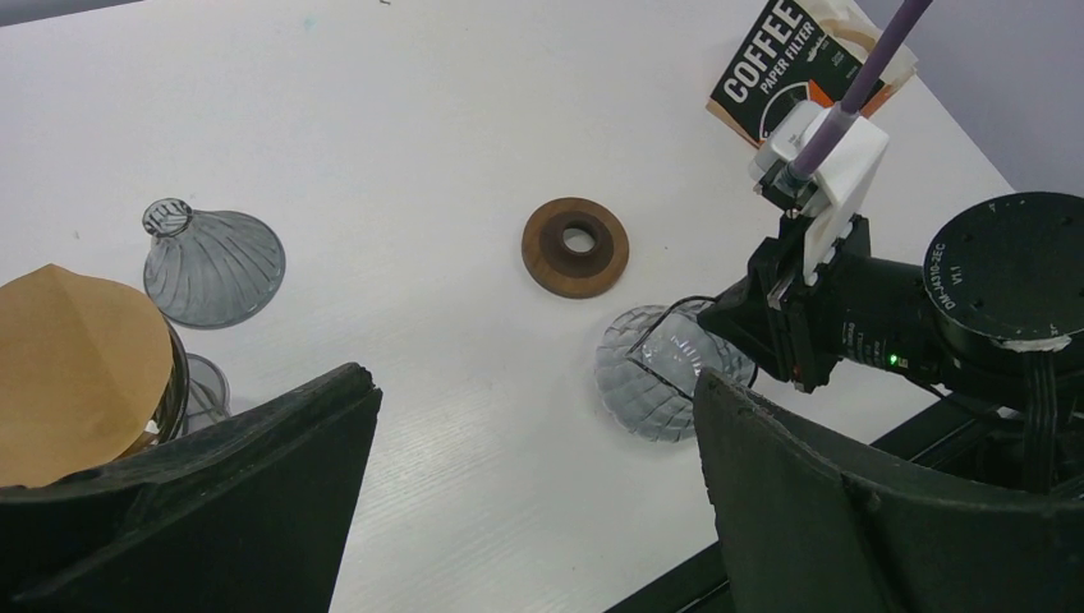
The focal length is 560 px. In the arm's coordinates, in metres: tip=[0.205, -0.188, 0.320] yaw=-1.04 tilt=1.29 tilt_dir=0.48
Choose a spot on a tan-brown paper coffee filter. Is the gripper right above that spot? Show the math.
Tan-brown paper coffee filter: pixel (85, 332)
Going straight down, the gripper lands at: (485, 487)
Gap right in the picture ≈ -0.189 m
Gap up in the picture ≈ 0.044 m
Picture right, in the arm's axes = (cos(yaw), sin(yaw)) = (cos(-1.04), sin(-1.04)) = (0.506, -0.862)
Picture up, in the arm's axes = (-sin(yaw), cos(yaw)) = (0.862, 0.506)
Move = gap right × picture right + gap up × picture up = -0.189 × (0.506, -0.862) + 0.044 × (0.862, 0.506) = (-0.058, 0.185) m
New position = tip + move = (0.205, -0.188) + (-0.058, 0.185) = (0.147, -0.003) m
Distance to move = √((-0.058)² + 0.185²) = 0.194 m
Lined up (within 0.02 m)? 0.194 ≥ 0.02, so no
